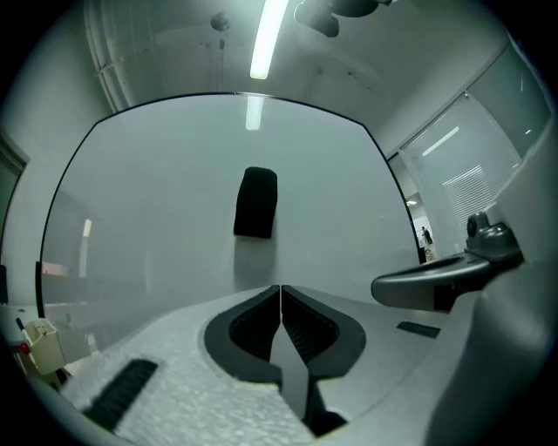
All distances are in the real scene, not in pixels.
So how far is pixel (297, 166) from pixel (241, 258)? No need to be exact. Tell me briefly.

20 cm

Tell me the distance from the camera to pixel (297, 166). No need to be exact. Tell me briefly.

Maybe 26 cm.

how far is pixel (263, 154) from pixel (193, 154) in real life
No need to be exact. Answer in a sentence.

I get 14 cm.

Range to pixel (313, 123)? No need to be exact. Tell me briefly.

Roughly 33 cm from the viewpoint.

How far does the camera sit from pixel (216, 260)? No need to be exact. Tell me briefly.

17 cm or so.

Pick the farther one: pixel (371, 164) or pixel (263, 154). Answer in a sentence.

Pixel (371, 164) is more distant.

